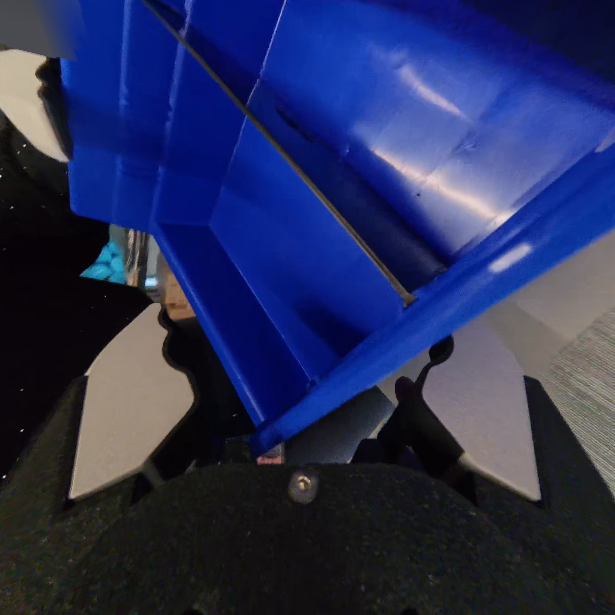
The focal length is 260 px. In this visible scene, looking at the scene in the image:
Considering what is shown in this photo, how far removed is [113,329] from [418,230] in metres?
0.335

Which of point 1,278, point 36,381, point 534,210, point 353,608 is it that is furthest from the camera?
point 1,278

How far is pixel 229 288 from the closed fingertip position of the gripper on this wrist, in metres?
0.099

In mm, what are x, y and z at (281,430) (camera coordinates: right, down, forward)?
(-12, 59, 123)

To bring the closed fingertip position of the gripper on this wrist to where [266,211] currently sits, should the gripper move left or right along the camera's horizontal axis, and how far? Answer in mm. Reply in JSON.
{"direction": "left", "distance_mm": 32}

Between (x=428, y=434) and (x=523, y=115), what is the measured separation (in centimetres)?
12.8

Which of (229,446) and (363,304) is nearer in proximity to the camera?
(229,446)

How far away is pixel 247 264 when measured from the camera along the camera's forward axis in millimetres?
230

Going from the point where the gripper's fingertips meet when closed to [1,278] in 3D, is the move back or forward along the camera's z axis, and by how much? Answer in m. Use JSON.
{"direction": "forward", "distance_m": 0.141}

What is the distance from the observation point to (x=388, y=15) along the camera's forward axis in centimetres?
12.7

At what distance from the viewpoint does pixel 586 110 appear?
0.290 feet

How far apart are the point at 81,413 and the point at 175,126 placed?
0.202 m

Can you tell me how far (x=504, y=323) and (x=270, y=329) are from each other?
0.562 feet

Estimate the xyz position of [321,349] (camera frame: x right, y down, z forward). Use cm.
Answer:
(1.1, 3.1, 19.2)

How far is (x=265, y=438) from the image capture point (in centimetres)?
13.2

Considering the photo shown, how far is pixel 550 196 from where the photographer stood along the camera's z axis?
7.9 centimetres

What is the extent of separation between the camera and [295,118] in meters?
0.173

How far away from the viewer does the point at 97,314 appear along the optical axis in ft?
1.000

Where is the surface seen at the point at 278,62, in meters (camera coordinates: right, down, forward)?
(-0.019, -0.167, 0.176)

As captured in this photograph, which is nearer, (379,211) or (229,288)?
(379,211)

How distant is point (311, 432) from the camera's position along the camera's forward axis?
0.385 meters

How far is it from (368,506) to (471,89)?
0.157 m

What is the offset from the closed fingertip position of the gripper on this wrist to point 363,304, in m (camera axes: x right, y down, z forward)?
(0.037, 0.007, 0.023)

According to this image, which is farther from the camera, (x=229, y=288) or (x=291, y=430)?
(x=229, y=288)

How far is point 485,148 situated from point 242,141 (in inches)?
7.00

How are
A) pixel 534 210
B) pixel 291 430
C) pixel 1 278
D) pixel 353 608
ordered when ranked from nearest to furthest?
pixel 353 608, pixel 534 210, pixel 291 430, pixel 1 278

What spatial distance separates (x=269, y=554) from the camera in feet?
0.136
